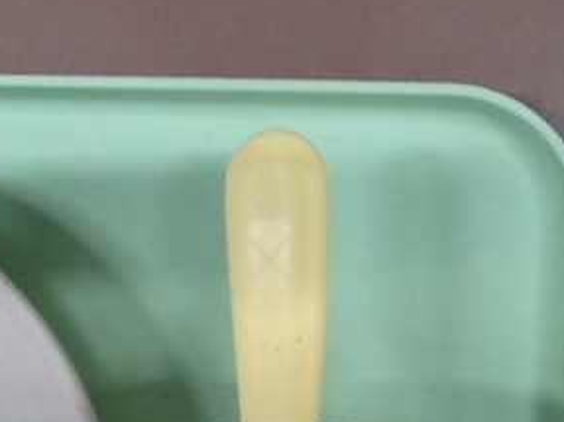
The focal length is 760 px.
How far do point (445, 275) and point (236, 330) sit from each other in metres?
0.073

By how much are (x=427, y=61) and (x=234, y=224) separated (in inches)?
3.48

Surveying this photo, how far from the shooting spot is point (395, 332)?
0.201 metres

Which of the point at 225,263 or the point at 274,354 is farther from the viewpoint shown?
the point at 225,263

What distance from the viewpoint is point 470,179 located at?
0.642ft

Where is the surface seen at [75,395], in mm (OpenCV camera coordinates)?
(-53, 47, 199)

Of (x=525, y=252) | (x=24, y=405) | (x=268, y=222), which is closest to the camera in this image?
(x=268, y=222)

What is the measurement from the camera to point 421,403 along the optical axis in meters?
0.200

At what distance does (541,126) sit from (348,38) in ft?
0.185

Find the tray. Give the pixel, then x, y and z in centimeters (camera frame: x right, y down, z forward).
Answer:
[462,234], at (4.7, 0.6, 19.7)

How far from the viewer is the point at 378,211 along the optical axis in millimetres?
200

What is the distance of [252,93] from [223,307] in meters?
0.058

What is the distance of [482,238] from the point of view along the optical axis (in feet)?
0.643

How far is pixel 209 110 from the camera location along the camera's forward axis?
0.682 feet

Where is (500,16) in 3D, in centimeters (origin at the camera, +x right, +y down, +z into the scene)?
(5.8, -5.1, 19.7)

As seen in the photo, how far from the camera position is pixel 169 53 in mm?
212

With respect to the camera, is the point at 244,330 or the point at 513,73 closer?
the point at 244,330

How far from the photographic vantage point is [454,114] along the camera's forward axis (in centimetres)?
19.6
